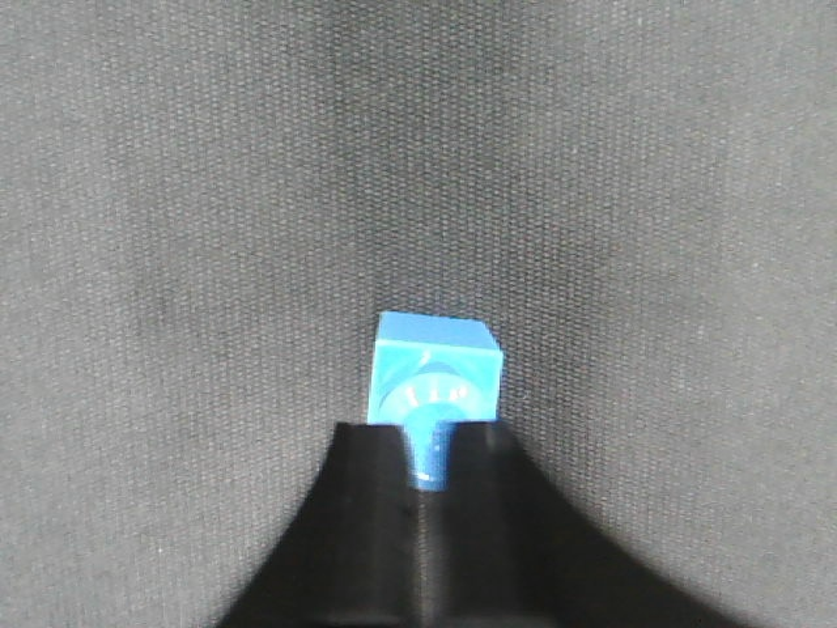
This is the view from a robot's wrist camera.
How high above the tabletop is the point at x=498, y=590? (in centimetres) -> 11.6 centimeters
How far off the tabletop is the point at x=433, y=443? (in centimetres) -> 5.5 centimeters
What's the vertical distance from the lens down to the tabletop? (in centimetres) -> 17.9 centimeters
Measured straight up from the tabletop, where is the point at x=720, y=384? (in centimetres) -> 0.0 centimeters
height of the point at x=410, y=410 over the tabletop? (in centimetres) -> 4.7 centimeters
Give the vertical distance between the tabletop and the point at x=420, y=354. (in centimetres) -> 3.0 centimeters
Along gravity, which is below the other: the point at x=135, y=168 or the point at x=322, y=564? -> The point at x=135, y=168
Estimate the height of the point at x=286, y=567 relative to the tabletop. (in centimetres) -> 11.1 centimeters
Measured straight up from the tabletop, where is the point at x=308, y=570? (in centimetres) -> 11.3 centimeters
